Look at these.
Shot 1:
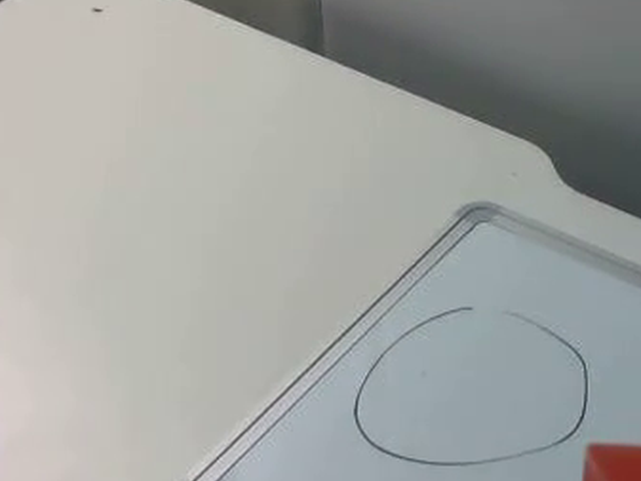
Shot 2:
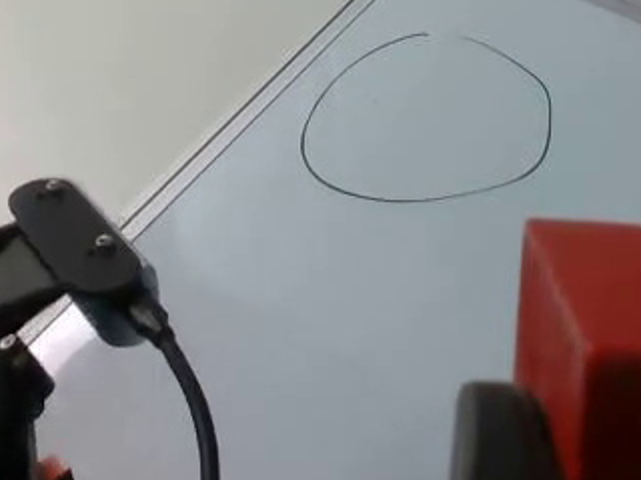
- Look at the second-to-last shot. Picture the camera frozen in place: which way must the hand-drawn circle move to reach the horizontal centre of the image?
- Left.
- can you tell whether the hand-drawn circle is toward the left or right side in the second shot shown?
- Right.
